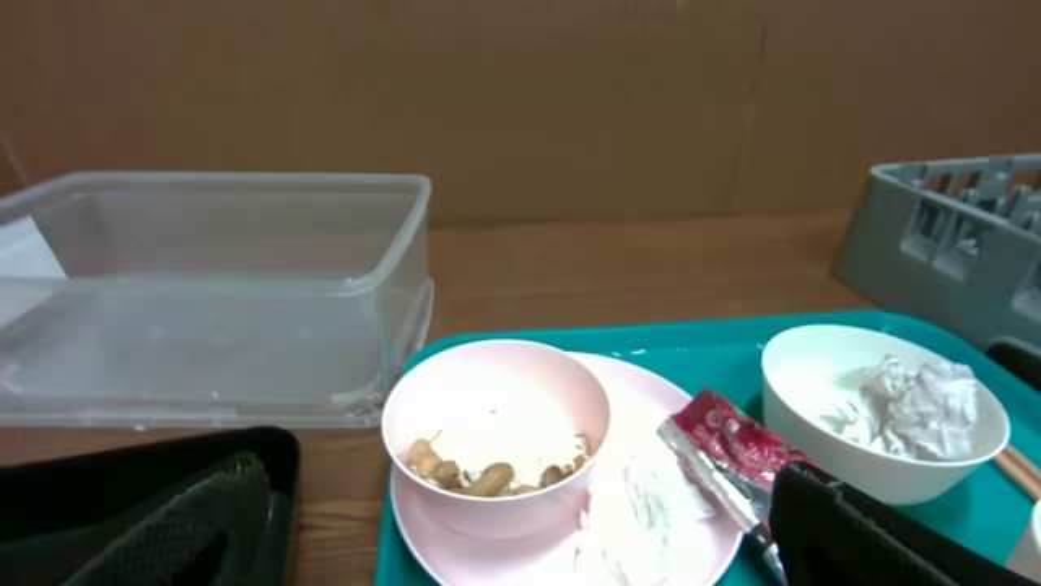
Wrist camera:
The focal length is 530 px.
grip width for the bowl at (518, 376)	4.6 inches
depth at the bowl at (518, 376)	13.2 inches
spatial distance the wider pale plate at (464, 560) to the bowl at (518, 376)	4.5 inches
